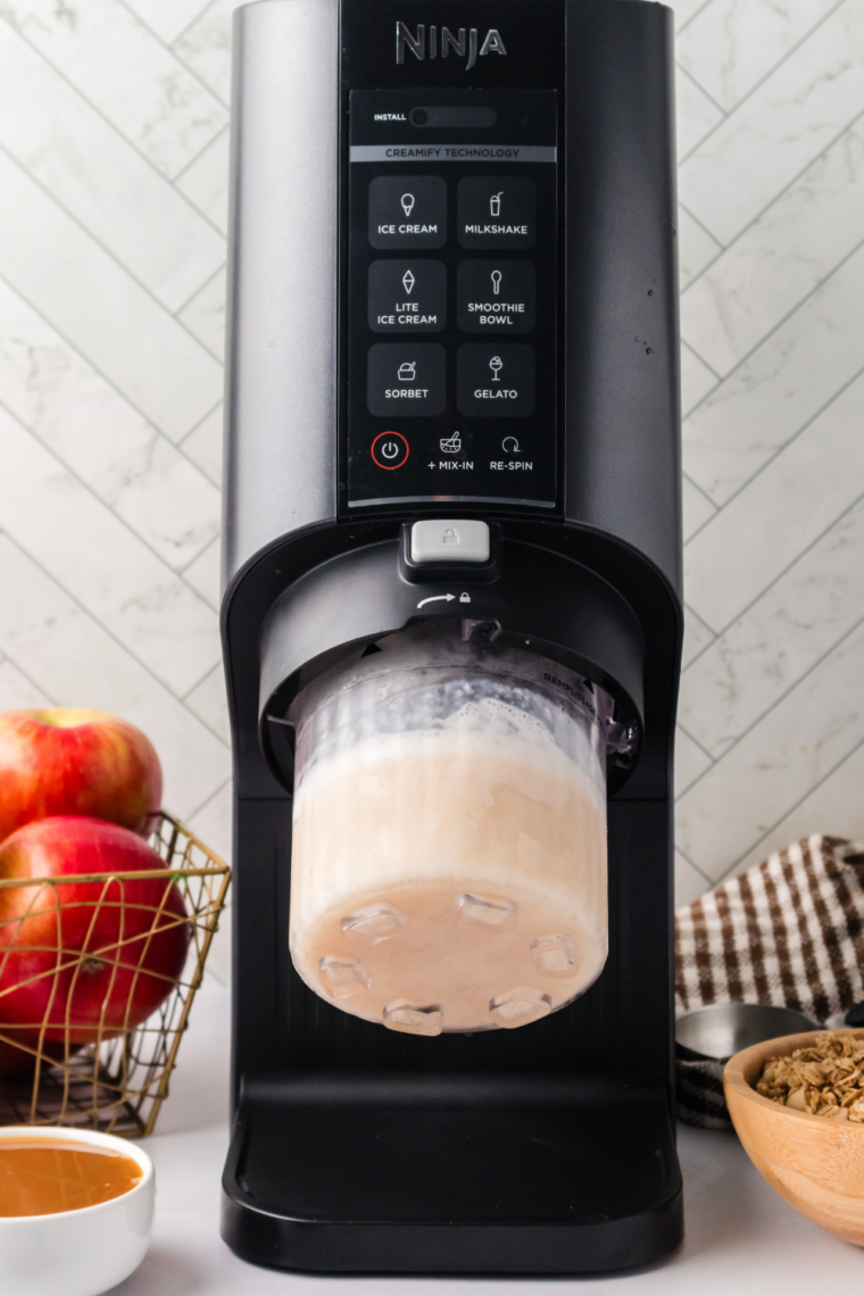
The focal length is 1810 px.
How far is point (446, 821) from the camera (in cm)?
58.6
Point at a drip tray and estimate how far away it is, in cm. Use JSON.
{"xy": [448, 1172], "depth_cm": 67.2}
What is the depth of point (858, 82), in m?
0.986
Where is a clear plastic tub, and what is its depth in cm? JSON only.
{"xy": [449, 836], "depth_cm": 58.4}
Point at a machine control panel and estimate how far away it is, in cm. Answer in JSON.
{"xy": [453, 299], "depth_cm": 64.1}
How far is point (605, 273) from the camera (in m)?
0.650
